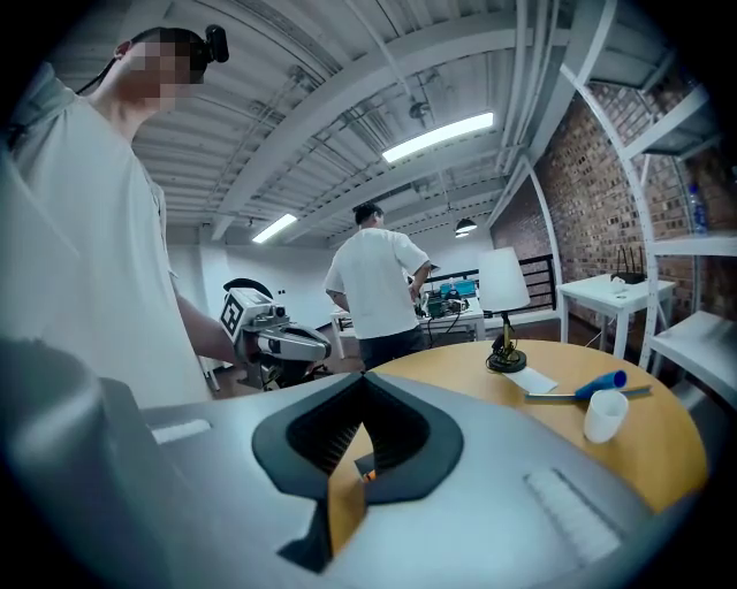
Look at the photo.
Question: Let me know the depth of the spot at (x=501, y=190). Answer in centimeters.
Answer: approximately 297.4 centimeters

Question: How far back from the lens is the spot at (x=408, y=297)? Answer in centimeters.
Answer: approximately 86.3 centimeters

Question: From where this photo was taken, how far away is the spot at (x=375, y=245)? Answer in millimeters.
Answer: approximately 848 millimeters

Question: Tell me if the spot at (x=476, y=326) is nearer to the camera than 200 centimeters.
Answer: yep

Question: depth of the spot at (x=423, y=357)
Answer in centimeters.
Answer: approximately 72.2 centimeters

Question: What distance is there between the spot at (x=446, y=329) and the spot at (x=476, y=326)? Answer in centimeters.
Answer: approximately 21.2 centimeters

